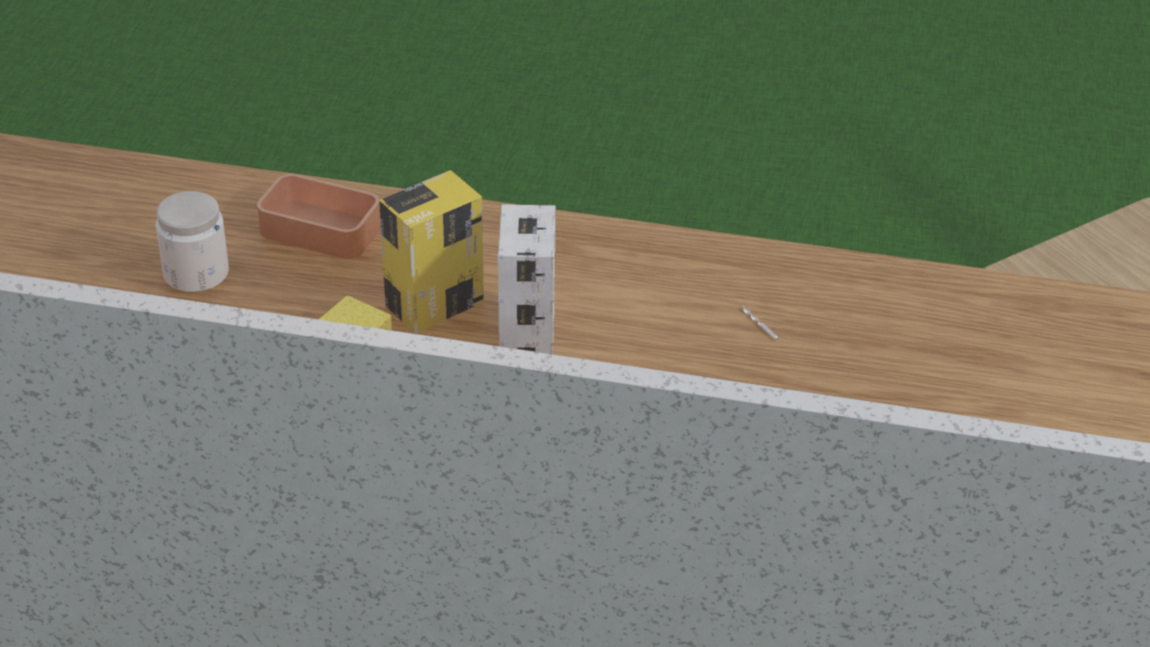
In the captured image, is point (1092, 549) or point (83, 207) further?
point (83, 207)

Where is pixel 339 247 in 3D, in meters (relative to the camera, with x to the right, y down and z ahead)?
(-0.284, -0.092, 2.447)

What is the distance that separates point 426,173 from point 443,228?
185.7cm

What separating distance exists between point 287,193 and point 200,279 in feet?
0.66

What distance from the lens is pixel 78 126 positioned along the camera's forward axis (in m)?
4.23

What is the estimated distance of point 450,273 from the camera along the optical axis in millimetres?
2332

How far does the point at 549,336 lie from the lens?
7.513 ft

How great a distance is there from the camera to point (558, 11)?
4.61 m

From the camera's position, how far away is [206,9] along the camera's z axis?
4.60 meters

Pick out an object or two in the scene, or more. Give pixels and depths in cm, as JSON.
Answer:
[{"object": "box", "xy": [526, 277], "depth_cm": 223.6}]

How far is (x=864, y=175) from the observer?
13.587ft

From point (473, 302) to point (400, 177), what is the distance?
1765mm

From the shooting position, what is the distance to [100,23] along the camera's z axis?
4544 millimetres

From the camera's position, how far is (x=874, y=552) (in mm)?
1561

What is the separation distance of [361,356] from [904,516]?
428mm

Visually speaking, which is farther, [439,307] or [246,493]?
[439,307]

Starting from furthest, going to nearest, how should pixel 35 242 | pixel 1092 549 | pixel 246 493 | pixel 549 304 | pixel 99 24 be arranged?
pixel 99 24 → pixel 35 242 → pixel 549 304 → pixel 246 493 → pixel 1092 549

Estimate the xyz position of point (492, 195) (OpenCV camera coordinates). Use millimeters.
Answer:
(-165, -256, 4070)
